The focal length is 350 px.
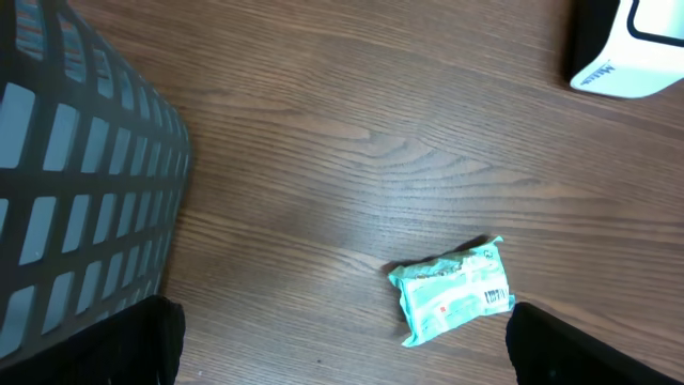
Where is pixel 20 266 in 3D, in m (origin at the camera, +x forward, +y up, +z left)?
(0.129, -0.027, 0.121)

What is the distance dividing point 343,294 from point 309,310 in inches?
1.50

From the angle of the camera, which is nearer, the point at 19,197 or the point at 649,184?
the point at 19,197

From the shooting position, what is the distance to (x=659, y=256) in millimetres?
372

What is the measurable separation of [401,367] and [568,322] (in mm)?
185

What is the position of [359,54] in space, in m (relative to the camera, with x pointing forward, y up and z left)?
(0.353, 0.142, -0.017)

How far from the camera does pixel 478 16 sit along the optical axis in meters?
0.361

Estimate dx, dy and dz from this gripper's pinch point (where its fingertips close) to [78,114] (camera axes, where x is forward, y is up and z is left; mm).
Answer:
(47, 66, 109)

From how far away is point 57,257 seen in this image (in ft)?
0.486

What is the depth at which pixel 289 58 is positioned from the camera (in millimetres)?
349

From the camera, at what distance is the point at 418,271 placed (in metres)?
0.335

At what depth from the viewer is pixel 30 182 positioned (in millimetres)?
124

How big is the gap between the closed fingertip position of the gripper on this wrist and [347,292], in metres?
0.266

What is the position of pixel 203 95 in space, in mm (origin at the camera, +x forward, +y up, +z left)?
(344, 98, 139)

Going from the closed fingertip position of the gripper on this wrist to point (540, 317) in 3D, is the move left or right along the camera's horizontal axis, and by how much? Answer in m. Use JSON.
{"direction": "right", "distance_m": 0.048}

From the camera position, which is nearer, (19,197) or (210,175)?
(19,197)

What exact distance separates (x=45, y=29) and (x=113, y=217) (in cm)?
9.9

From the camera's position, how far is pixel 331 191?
0.352m

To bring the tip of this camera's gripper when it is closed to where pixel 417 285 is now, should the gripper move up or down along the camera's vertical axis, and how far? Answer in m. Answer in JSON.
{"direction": "down", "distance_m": 0.053}

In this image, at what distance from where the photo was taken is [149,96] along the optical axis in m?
0.222

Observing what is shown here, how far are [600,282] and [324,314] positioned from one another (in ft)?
0.972

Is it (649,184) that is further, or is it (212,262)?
(649,184)

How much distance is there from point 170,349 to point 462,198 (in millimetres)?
317

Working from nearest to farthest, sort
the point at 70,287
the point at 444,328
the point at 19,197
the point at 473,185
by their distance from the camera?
the point at 19,197 → the point at 70,287 → the point at 444,328 → the point at 473,185

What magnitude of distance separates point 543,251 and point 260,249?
0.295 m

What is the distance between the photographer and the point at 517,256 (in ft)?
1.190

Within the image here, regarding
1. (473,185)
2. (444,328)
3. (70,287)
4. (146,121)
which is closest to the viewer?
(70,287)
